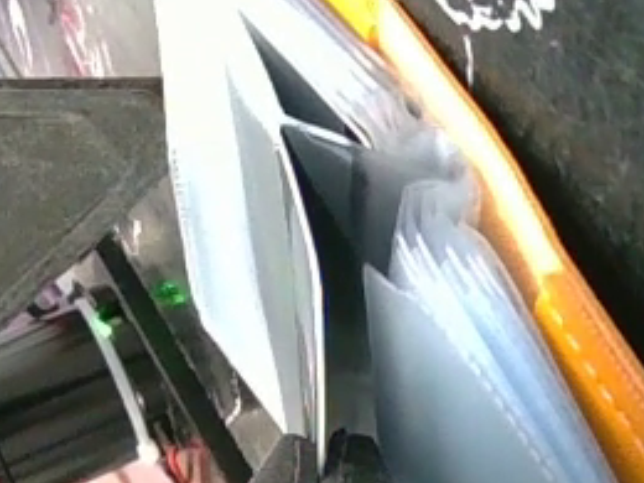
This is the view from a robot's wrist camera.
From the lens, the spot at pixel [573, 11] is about 9.7 cm away.
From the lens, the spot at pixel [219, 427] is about 34.7 cm away.
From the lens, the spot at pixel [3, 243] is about 19.1 cm away.
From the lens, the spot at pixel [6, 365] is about 37.3 cm away.
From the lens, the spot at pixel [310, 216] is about 14.0 cm away.
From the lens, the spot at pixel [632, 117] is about 9.4 cm away.
